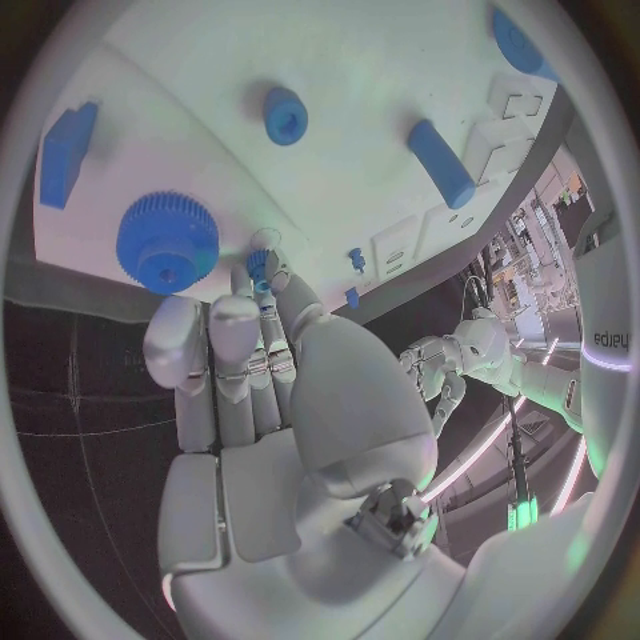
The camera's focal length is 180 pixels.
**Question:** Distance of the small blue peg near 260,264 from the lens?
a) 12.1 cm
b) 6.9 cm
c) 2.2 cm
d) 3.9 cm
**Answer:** a)

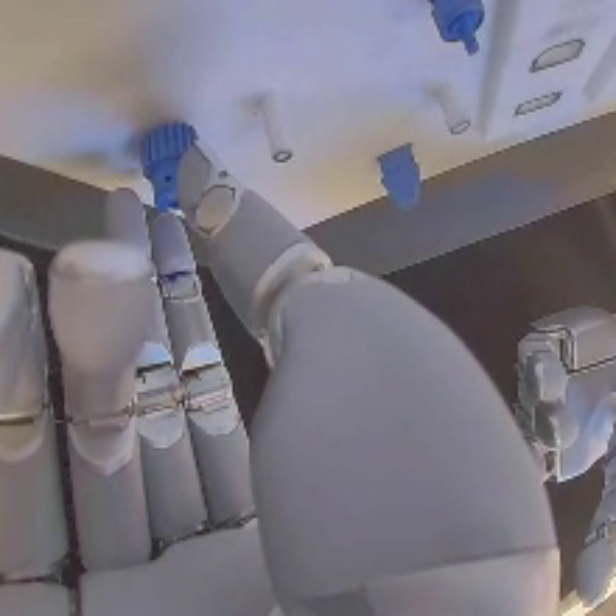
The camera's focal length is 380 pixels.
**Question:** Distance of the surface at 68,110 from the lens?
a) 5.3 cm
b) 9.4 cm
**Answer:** b)

